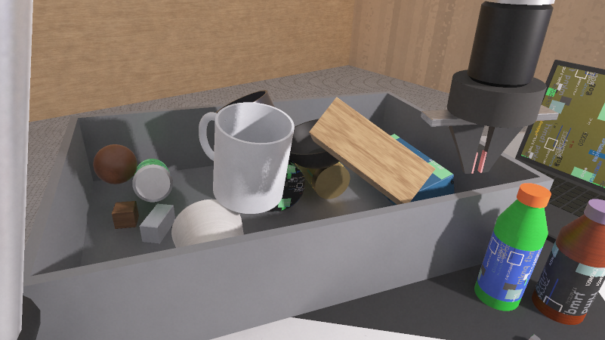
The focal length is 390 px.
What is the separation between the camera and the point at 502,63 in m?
0.274

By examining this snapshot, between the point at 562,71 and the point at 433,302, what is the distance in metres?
0.552

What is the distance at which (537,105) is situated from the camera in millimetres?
283

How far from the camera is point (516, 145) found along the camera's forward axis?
91.9 cm

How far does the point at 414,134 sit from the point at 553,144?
0.909 feet

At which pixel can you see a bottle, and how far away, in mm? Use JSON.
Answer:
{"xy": [578, 264], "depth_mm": 420}

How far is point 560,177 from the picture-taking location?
0.757 m

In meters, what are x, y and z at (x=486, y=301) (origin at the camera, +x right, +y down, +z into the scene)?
(0.223, 0.159, 0.475)

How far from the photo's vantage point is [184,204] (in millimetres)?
636

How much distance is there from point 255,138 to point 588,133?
62.2 centimetres

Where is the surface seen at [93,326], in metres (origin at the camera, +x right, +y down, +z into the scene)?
(-0.189, 0.142, 0.356)

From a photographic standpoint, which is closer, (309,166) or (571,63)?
(309,166)

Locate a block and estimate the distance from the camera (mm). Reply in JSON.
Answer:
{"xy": [157, 224], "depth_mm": 538}

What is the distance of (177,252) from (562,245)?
408 millimetres

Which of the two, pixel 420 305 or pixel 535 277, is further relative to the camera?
pixel 535 277

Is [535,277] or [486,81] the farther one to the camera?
[535,277]

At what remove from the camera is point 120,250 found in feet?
1.744

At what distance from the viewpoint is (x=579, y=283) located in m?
0.427

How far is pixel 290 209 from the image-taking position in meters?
0.635

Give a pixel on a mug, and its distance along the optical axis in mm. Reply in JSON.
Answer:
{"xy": [247, 163], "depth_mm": 435}

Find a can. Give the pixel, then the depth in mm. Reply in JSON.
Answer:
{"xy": [152, 180], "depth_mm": 547}
